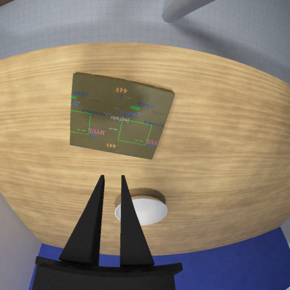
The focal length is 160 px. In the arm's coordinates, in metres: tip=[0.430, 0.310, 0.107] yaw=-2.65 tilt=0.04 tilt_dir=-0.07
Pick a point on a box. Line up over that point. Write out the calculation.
Box: at (118, 115)
Where the gripper would land: (120, 120)
Offset right in the picture ≈ -0.004 m
Offset up in the picture ≈ 0.010 m
Picture right, in the arm's axes = (cos(yaw), sin(yaw)) = (cos(-2.65), sin(-2.65)) = (-0.882, -0.472)
Picture up, in the arm's axes = (-sin(yaw), cos(yaw)) = (0.472, -0.882)
Move = offset right * picture right + offset up * picture up = -0.004 * (-0.882, -0.472) + 0.010 * (0.472, -0.882) = (0.008, -0.007) m
New position = tip + move = (0.430, 0.310) + (0.008, -0.007) = (0.438, 0.303) m
Length of the move = sqrt(0.008^2 + (-0.007)^2) = 0.011 m
Lined up already (within 0.02 m)? 0.011 < 0.02, so yes
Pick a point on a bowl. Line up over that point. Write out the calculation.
Bowl: at (146, 209)
Where the gripper would land: (120, 120)
Offset right in the picture ≈ 0.070 m
Offset up in the picture ≈ -0.281 m
Picture right, in the arm's axes = (cos(yaw), sin(yaw)) = (cos(-2.65), sin(-2.65)) = (-0.882, -0.472)
Picture up, in the arm's axes = (-sin(yaw), cos(yaw)) = (0.472, -0.882)
Move = offset right * picture right + offset up * picture up = 0.070 * (-0.882, -0.472) + (-0.281) * (0.472, -0.882) = (-0.194, 0.215) m
New position = tip + move = (0.430, 0.310) + (-0.194, 0.215) = (0.236, 0.525) m
Length of the move = sqrt((-0.194)^2 + 0.215^2) = 0.290 m
Lined up already (within 0.02 m)? 0.290 >= 0.02, so no
